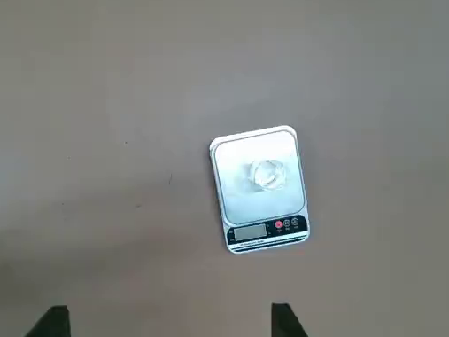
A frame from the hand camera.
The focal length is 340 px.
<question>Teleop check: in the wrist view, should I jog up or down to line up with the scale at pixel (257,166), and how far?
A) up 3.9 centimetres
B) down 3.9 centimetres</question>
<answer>A) up 3.9 centimetres</answer>
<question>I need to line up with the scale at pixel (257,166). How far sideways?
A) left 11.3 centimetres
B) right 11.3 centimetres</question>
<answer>B) right 11.3 centimetres</answer>
